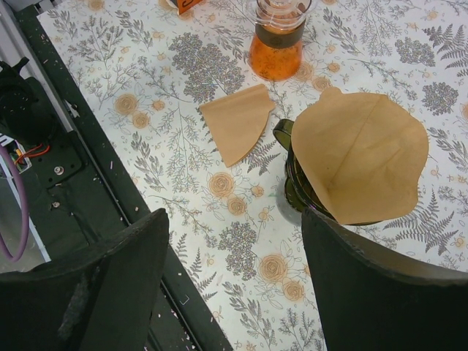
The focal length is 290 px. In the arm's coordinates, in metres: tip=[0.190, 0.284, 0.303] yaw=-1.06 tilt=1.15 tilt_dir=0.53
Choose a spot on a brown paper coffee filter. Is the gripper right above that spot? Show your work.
Brown paper coffee filter: at (361, 149)
Spot straight below the gripper: (245, 245)
Gap right in the picture ≈ 0.110 m
Gap up in the picture ≈ 0.074 m
Picture right, in the arm's axes = (cos(yaw), sin(yaw)) = (cos(-1.06), sin(-1.06)) = (0.489, -0.872)
Picture up, in the arm's axes = (-sin(yaw), cos(yaw)) = (0.872, 0.489)
Move = gap right · picture right + gap up · picture up = 0.110 · (0.489, -0.872) + 0.074 · (0.872, 0.489) = (0.118, -0.060) m
New position = tip + move = (0.190, 0.284) + (0.118, -0.060) = (0.308, 0.224) m
Distance to move = √(0.118² + (-0.060)²) = 0.132 m
Lined up (within 0.02 m)? 0.132 ≥ 0.02, so no
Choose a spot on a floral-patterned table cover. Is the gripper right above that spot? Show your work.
Floral-patterned table cover: at (145, 63)
Spot straight below the gripper: (245, 245)
Gap right in the picture ≈ -0.171 m
Gap up in the picture ≈ 0.313 m
Picture right, in the arm's axes = (cos(yaw), sin(yaw)) = (cos(-1.06), sin(-1.06)) = (0.489, -0.872)
Picture up, in the arm's axes = (-sin(yaw), cos(yaw)) = (0.872, 0.489)
Move = gap right · picture right + gap up · picture up = -0.171 · (0.489, -0.872) + 0.313 · (0.872, 0.489) = (0.189, 0.302) m
New position = tip + move = (0.190, 0.284) + (0.189, 0.302) = (0.379, 0.586) m
Distance to move = √(0.189² + 0.302²) = 0.356 m
Lined up (within 0.02 m)? 0.356 ≥ 0.02, so no
